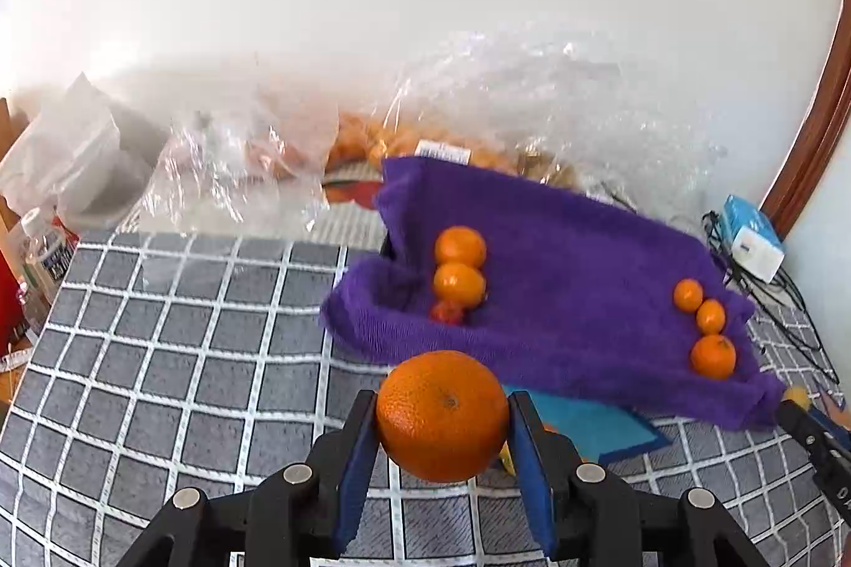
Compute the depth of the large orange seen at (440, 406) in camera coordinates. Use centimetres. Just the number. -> 10.1
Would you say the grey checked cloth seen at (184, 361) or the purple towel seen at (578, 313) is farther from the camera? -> purple towel
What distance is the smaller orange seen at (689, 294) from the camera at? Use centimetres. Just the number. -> 30.5
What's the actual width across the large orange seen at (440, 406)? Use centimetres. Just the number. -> 3.8
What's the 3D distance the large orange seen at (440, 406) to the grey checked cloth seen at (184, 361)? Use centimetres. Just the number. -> 19.2
